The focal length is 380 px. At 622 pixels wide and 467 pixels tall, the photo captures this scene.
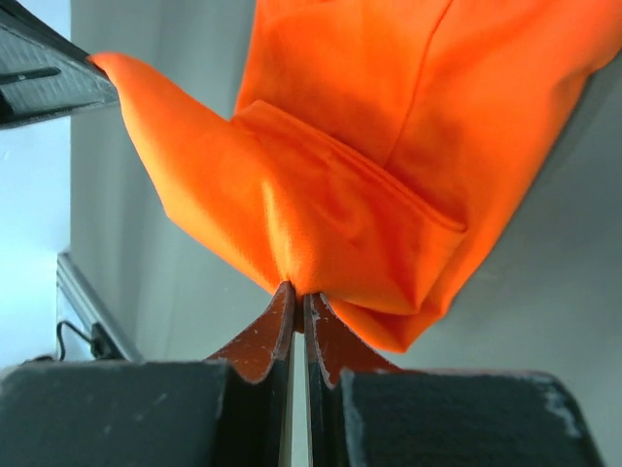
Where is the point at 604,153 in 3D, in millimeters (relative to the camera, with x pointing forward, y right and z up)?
(171, 134, 38)

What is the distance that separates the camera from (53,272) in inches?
31.54

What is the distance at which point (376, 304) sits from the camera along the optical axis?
0.613 feet

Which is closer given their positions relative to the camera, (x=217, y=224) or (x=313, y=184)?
(x=217, y=224)

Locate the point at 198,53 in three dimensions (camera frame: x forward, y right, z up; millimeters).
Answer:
(359, -106, 174)

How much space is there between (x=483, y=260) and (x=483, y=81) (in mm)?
95

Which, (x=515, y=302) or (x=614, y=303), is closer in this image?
(x=614, y=303)

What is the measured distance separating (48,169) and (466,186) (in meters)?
0.75

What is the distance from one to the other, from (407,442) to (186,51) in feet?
1.37

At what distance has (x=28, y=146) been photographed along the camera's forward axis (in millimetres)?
653

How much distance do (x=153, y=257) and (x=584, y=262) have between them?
1.507ft

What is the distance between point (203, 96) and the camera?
1.197 ft

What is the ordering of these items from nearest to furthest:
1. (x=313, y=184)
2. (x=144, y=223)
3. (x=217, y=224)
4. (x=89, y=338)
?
(x=217, y=224) < (x=313, y=184) < (x=144, y=223) < (x=89, y=338)

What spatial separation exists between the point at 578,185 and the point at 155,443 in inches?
8.23

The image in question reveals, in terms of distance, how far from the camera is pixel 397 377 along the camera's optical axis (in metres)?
0.03

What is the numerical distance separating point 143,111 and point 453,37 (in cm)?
16.5

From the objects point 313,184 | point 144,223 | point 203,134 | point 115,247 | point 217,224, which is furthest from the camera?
point 115,247

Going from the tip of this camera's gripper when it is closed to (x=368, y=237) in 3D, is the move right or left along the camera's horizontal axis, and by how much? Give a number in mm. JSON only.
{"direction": "right", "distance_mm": 36}

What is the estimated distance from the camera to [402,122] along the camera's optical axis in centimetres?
22.5

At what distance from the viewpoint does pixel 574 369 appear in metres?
0.19

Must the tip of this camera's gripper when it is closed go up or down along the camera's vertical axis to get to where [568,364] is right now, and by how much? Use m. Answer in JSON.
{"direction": "down", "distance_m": 0.046}

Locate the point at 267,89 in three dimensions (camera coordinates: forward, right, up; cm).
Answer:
(29.0, -3.3, 11.3)

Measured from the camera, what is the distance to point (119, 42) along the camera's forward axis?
46.0cm

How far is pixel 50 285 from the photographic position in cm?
80.9

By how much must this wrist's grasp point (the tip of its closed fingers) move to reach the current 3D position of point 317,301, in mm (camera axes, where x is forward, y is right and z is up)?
(-31, 6, 0)

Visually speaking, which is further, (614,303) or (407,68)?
(407,68)

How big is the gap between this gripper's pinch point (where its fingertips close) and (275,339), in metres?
0.06
